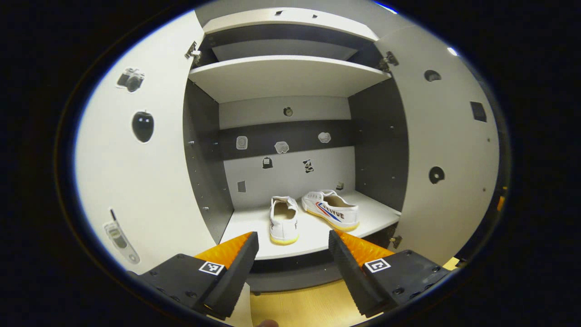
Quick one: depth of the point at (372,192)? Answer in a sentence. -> The estimated depth of the point at (372,192) from the camera is 44.7 cm.
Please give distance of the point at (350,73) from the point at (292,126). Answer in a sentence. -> As the crow flies, the point at (350,73) to the point at (292,126) is 27.8 cm.
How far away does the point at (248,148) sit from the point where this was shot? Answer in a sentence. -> The camera depth at the point at (248,148) is 47.1 cm.
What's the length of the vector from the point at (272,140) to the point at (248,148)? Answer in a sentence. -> In the real scene, the point at (272,140) and the point at (248,148) are separated by 8.5 cm, point to point.
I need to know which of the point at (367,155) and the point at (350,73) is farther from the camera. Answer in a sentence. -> Of the point at (367,155) and the point at (350,73), the one with the larger depth is the point at (367,155).
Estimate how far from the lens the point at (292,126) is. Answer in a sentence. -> From where the picture was taken, the point at (292,126) is about 48.7 cm away.
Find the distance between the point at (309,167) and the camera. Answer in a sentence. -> The distance from the camera to the point at (309,167) comes out to 52.2 cm.
